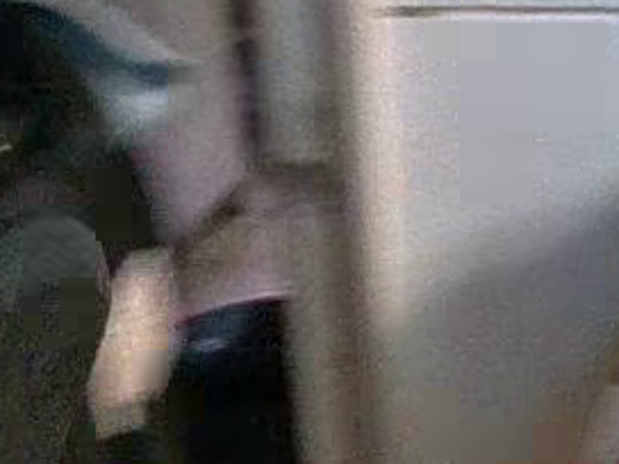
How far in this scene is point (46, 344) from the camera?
85 millimetres

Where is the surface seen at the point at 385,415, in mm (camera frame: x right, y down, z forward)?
(42, 100, 510)

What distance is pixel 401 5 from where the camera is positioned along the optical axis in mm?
396

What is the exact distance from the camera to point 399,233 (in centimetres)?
45.3

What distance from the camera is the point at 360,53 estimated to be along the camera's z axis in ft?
1.328

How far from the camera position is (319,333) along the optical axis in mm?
484

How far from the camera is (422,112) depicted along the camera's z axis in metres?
0.419

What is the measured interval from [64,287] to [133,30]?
0.944 ft

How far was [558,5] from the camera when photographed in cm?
37.8

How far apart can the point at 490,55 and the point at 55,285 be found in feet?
1.106

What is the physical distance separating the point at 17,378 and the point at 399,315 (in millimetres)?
406

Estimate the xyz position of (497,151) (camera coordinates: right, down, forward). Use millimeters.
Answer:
(86, -37, 418)

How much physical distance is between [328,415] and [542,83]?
221 mm

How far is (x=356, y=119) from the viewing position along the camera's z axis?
420mm

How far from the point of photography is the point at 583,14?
1.235 feet

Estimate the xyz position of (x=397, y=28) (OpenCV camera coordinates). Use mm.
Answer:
(39, -89, 401)
